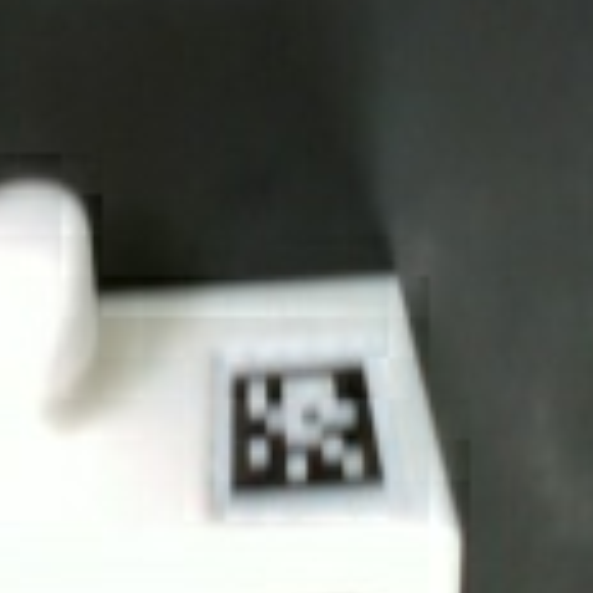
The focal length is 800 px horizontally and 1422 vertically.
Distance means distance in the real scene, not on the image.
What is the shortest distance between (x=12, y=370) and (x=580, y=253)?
3.60 inches

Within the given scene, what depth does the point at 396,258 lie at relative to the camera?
135 millimetres

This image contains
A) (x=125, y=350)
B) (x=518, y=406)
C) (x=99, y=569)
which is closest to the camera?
(x=99, y=569)

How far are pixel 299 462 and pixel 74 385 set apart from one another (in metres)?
0.035

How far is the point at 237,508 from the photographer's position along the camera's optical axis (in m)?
0.101

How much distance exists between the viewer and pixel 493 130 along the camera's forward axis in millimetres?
130

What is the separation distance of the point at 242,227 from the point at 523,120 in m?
0.046

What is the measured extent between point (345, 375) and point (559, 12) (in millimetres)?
46

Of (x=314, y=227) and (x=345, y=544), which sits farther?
(x=314, y=227)

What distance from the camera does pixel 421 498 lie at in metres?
0.102

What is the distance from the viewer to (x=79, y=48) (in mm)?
123

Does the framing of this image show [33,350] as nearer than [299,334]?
Yes

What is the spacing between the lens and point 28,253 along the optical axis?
0.330 ft

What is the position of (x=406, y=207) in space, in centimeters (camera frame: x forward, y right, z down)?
(13.3, 1.8, -0.8)

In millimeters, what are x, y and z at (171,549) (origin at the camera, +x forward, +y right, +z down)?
(99, -15, 17)

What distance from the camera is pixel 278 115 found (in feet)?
0.418

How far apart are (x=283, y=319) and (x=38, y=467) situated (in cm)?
4.0

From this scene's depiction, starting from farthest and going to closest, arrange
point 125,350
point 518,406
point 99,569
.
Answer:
point 518,406 → point 125,350 → point 99,569

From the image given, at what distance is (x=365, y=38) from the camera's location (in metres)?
0.125

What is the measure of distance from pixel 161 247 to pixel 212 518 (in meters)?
0.039

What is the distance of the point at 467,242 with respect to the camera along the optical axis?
0.136m

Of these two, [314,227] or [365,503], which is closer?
[365,503]

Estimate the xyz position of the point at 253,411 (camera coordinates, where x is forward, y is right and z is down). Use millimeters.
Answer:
(114, -6, 9)
